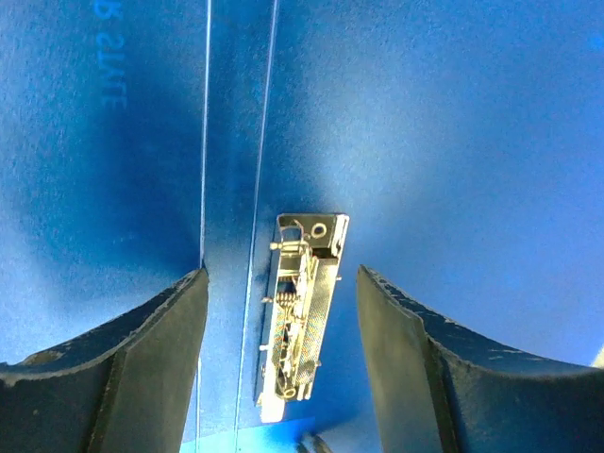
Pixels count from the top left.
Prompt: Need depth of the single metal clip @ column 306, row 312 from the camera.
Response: 17.0 centimeters

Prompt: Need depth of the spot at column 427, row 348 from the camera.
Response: 8.0 centimeters

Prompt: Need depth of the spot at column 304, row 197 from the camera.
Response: 14.8 centimeters

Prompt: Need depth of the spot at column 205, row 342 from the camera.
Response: 16.5 centimeters

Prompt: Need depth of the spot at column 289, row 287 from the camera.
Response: 16.3 centimeters

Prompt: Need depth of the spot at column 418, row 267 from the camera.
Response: 18.2 centimeters

